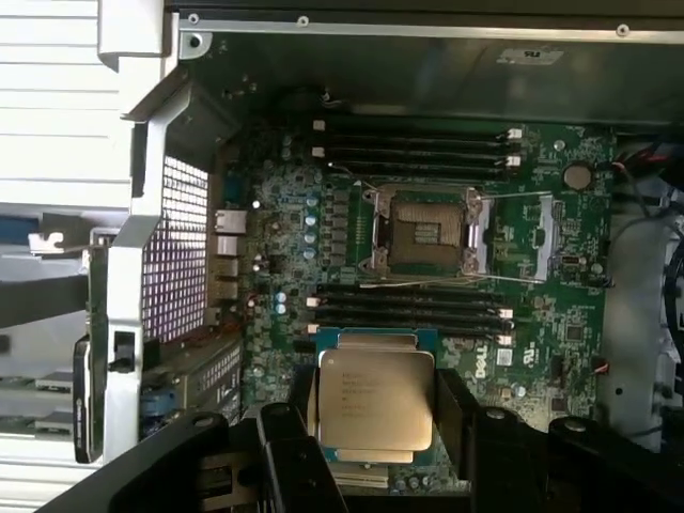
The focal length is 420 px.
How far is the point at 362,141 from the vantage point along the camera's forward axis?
0.33 meters

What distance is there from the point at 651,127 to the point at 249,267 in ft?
1.10

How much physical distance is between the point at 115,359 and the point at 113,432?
0.04 meters

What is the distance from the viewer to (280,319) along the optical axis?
345 millimetres

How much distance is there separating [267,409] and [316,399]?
0.04 meters

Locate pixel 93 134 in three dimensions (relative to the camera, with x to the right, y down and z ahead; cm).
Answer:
(-21.9, -11.3, 36.9)

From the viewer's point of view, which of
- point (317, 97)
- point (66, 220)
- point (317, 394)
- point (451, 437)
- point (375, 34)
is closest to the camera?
point (451, 437)

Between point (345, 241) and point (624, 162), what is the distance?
0.752 ft

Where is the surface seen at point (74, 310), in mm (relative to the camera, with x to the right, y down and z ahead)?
(-226, 41, 352)

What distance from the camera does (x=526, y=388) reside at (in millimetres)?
335

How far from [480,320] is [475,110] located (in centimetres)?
16.2

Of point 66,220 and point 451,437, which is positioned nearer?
point 451,437

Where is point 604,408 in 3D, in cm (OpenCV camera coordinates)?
(21.3, 11.9, 33.6)

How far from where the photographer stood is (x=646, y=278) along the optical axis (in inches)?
13.17

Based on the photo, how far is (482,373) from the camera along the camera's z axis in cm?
33.8

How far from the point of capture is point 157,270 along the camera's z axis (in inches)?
8.79

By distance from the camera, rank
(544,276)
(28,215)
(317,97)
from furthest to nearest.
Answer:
(28,215), (317,97), (544,276)

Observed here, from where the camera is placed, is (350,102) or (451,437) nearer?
(451,437)

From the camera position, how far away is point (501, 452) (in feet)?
0.28

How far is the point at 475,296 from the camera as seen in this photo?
33.4 cm

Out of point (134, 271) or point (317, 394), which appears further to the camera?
point (134, 271)

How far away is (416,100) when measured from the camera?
0.30 meters

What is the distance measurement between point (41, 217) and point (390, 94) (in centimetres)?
28.8
